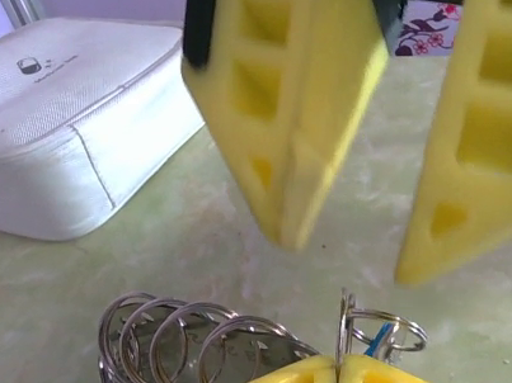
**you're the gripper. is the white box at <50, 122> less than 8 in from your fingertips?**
No

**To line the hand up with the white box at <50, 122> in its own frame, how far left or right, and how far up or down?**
Left: 8.8 in, down: 2.6 in

